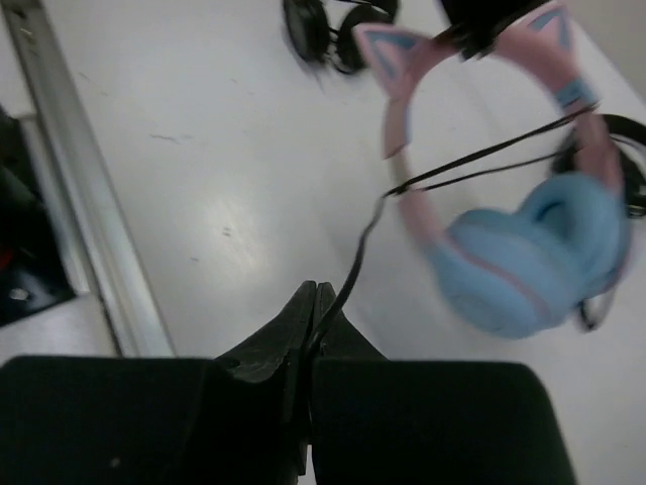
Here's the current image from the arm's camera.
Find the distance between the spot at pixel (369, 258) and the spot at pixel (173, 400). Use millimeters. 380
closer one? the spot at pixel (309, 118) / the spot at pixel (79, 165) spot at pixel (79, 165)
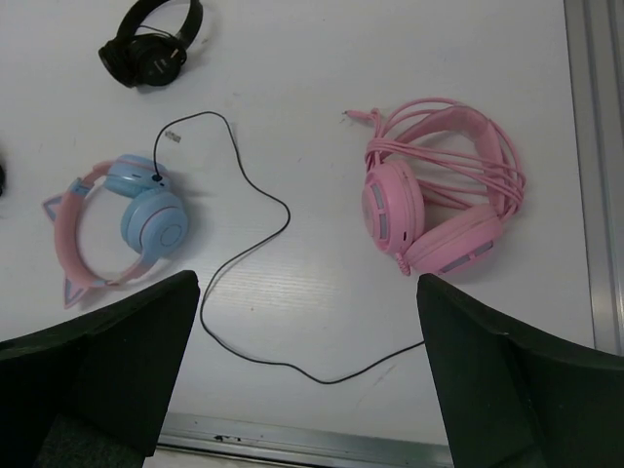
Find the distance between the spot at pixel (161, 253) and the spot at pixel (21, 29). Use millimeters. 547
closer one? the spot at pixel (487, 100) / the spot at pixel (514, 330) spot at pixel (514, 330)
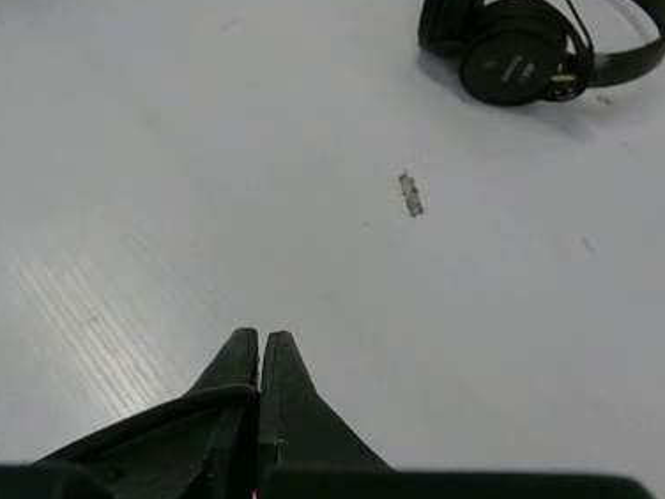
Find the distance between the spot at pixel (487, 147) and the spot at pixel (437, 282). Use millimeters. 106
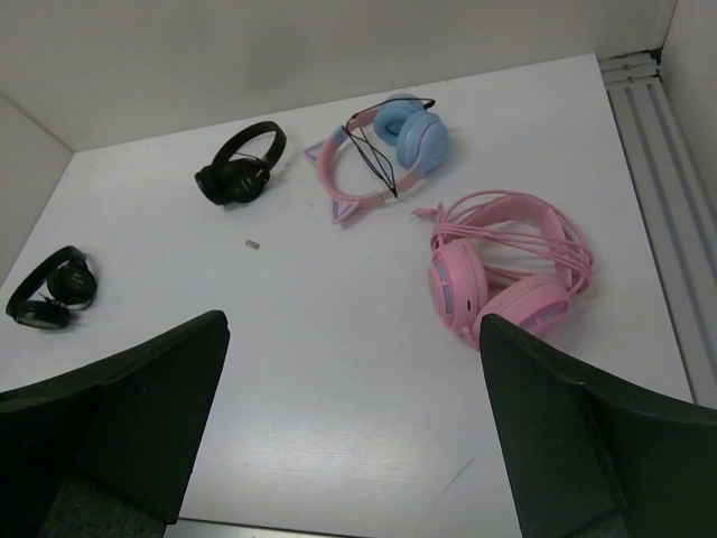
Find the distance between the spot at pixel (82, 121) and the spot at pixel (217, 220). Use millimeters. 447
